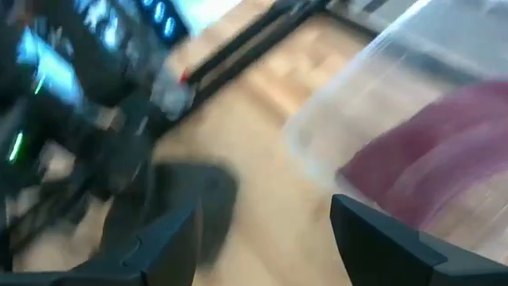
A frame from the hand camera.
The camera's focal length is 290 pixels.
Along the tool axis, the maroon hat @ x=463, y=135 sits beyond the tool tip by 12.4 centimetres.
The maroon hat @ x=463, y=135 lies to the gripper's right.
